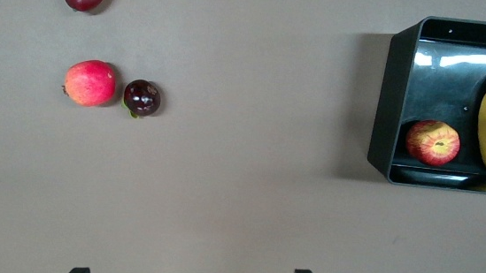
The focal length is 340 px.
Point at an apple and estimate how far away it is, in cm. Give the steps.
Pixel: (432, 140)
Endpoints: (433, 120), (433, 165)
Size in the image = 165 − 120 = 45 px
True size ≈ 7.2 cm
Depth = focal length × true size / size in the image = 340 × 7.2 / 45 = 54.4 cm
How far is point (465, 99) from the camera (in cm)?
58.2
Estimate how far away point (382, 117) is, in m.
0.560
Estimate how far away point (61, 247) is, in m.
0.672
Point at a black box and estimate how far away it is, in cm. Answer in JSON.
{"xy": [439, 65], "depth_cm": 57.1}
